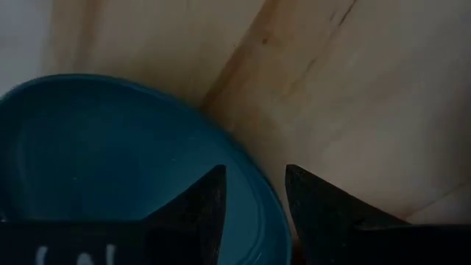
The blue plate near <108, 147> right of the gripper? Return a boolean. false
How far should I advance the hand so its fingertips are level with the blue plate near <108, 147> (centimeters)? about 4.2 cm
